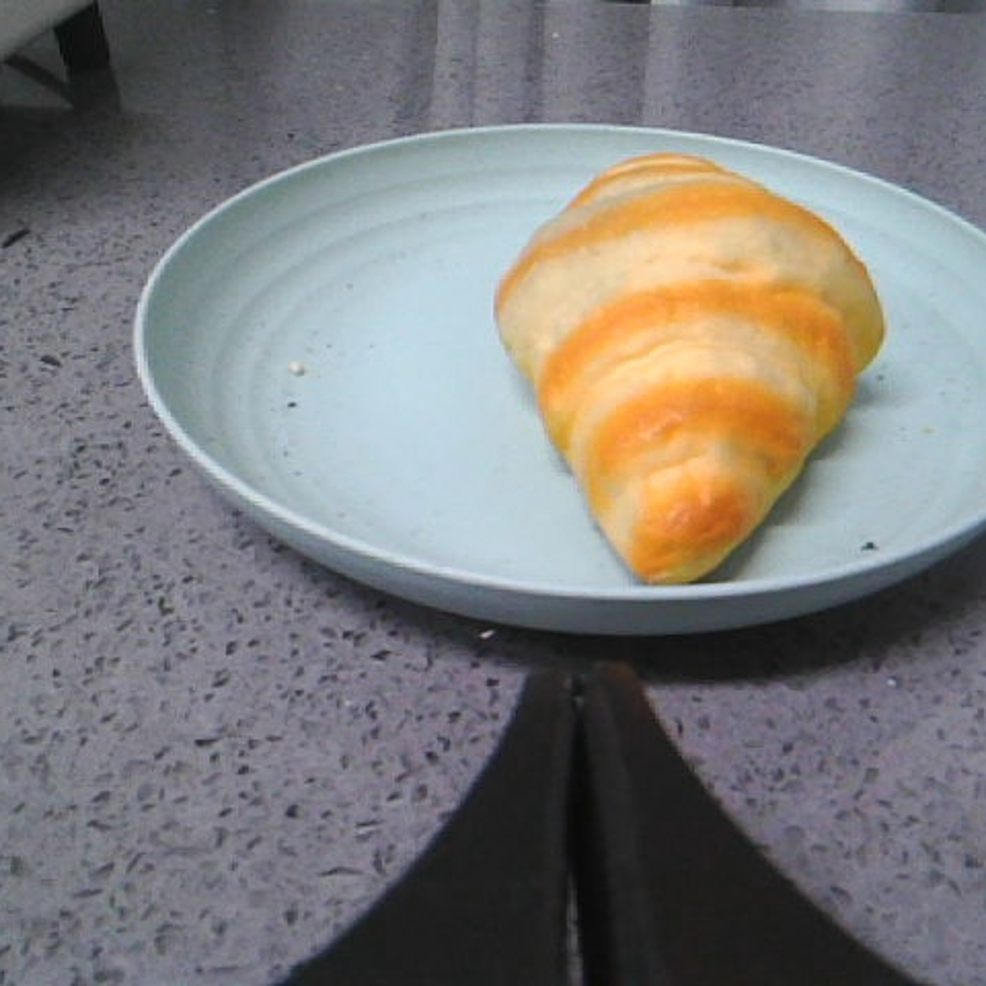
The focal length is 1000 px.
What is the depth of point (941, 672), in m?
0.176
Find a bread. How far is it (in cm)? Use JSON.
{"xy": [691, 354], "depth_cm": 18.8}
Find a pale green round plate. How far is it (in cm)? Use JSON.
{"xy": [294, 372], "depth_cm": 23.6}
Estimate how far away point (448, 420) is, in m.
0.226
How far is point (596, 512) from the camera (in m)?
0.190
